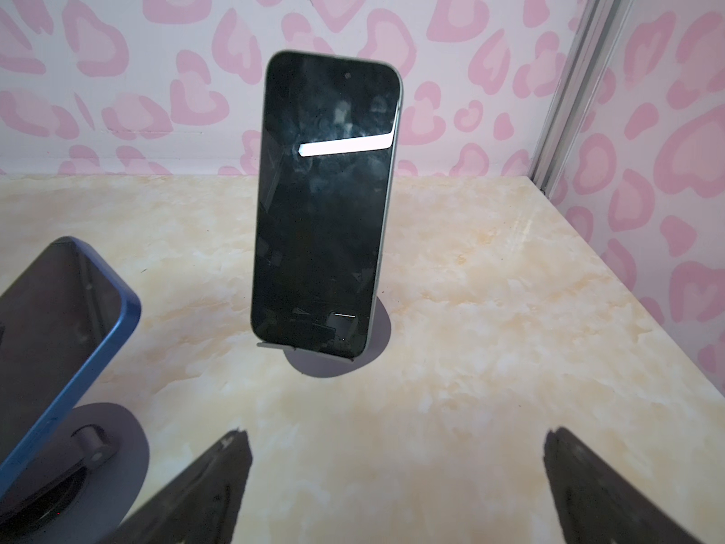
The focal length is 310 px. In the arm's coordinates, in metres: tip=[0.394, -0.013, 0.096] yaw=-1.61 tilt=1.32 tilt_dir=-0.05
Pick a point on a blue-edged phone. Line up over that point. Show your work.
Blue-edged phone: at (40, 346)
Going straight down, the gripper lands at: (383, 524)
Offset right in the picture ~ -0.141 m
Offset up in the picture ~ 0.037 m
Picture right, in the arm's axes = (cos(yaw), sin(yaw)) = (cos(-1.61), sin(-1.61)) = (-0.039, -0.999)
Picture up, in the arm's axes = (-sin(yaw), cos(yaw)) = (0.999, -0.039)
Move = offset right * picture right + offset up * picture up = -0.141 * (-0.039, -0.999) + 0.037 * (0.999, -0.039) = (0.042, 0.139) m
Target = tip + move = (0.394, -0.013) + (0.042, 0.139) = (0.436, 0.126) m
Distance to move = sqrt(0.042**2 + 0.139**2) = 0.145 m
Lined up before the move (within 0.02 m)? 0.145 >= 0.02, so no
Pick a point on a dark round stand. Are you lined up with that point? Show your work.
Dark round stand: at (314, 365)
Going straight down, the gripper lands at: (383, 524)
Offset right in the picture ~ -0.050 m
Offset up in the picture ~ 0.083 m
Picture right, in the arm's axes = (cos(yaw), sin(yaw)) = (cos(-1.61), sin(-1.61)) = (-0.039, -0.999)
Picture up, in the arm's axes = (-sin(yaw), cos(yaw)) = (0.999, -0.039)
Move = offset right * picture right + offset up * picture up = -0.050 * (-0.039, -0.999) + 0.083 * (0.999, -0.039) = (0.085, 0.047) m
Target = tip + move = (0.394, -0.013) + (0.085, 0.047) = (0.479, 0.034) m
Distance to move = sqrt(0.085**2 + 0.047**2) = 0.097 m
Lined up (within 0.02 m)? 0.097 >= 0.02, so no
